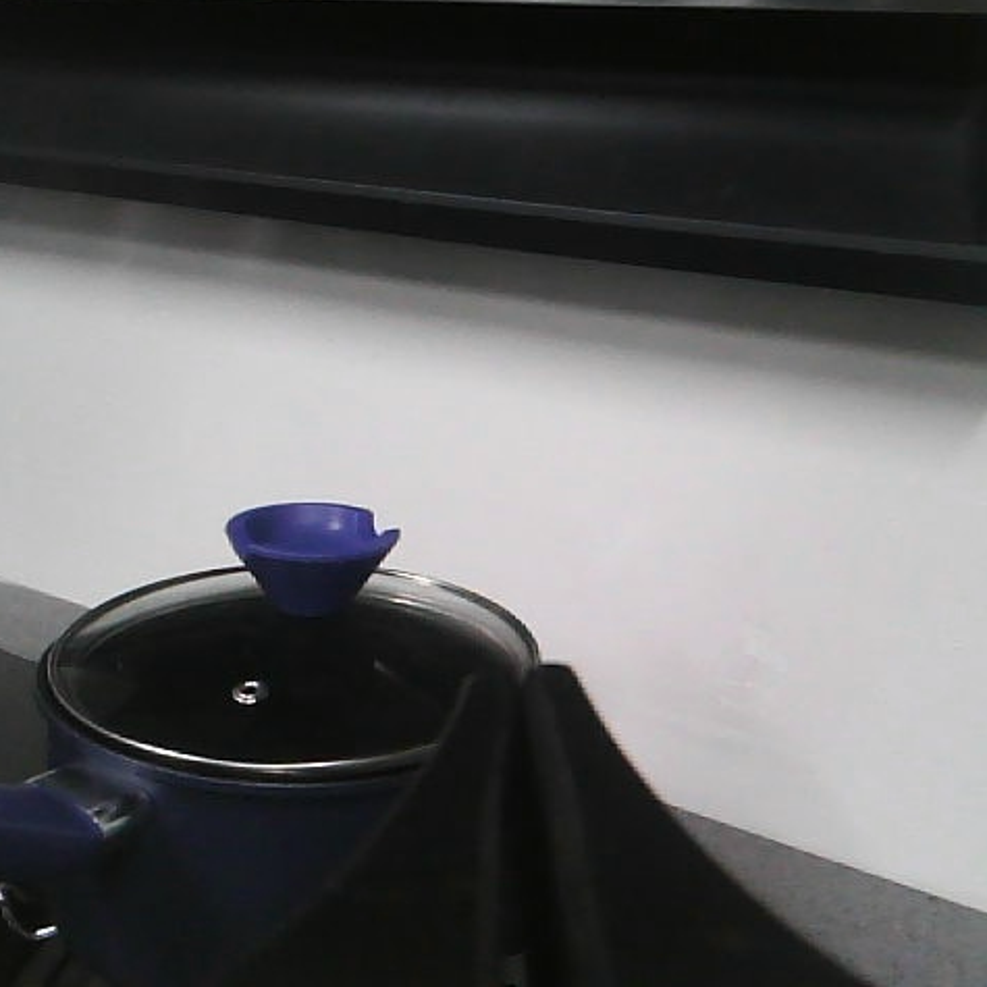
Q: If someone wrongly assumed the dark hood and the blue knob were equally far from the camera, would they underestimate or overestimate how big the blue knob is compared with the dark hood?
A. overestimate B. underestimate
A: A. overestimate
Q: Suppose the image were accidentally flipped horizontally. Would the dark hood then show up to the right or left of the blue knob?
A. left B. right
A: A. left
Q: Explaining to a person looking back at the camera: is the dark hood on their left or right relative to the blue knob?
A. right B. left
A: B. left
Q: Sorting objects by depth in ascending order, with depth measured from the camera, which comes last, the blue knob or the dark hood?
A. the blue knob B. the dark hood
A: B. the dark hood
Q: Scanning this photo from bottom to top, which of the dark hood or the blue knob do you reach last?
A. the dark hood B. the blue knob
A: A. the dark hood
